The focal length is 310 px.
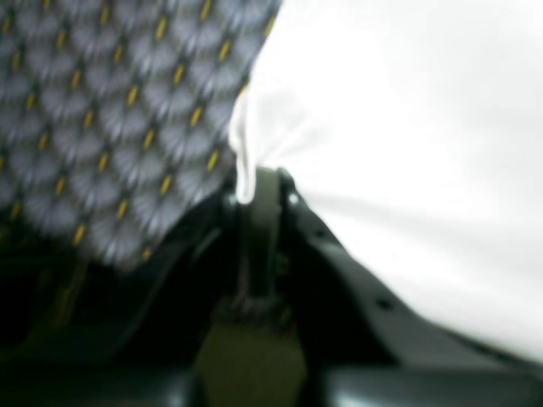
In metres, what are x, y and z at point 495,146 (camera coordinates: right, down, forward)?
(0.108, -0.028, 0.156)

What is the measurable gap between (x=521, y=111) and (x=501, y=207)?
0.048m

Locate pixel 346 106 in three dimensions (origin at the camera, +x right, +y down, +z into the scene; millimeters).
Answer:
(37, -48, 157)

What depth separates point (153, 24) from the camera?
0.175 m

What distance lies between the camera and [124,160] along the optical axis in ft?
0.536

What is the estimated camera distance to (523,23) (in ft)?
0.524

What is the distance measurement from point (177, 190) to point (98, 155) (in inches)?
1.97

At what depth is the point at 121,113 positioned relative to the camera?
6.60 inches

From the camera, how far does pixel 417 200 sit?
15.2cm

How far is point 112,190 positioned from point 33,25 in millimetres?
118

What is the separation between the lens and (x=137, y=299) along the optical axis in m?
0.059

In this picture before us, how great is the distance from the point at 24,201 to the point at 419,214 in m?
0.207

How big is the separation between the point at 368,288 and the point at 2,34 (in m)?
0.246

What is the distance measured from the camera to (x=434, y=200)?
0.153m

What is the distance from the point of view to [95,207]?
0.159 meters

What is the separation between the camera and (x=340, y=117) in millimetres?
155

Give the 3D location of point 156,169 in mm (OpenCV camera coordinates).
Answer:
(-62, -19, 163)

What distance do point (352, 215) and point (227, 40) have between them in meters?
0.120
